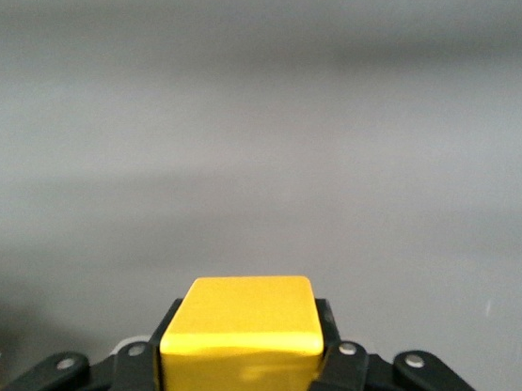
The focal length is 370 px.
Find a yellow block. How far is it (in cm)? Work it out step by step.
Position in the image: (243, 342)
Edges: (160, 347), (323, 347)
Apparent size = 323 - 160 = 163 px
Real size ~ 4.9 cm
Depth = focal length * real size / apparent size = 370 * 4.9 / 163 = 11.1 cm
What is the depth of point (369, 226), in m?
0.461
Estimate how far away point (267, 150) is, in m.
0.447
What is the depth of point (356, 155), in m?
0.440
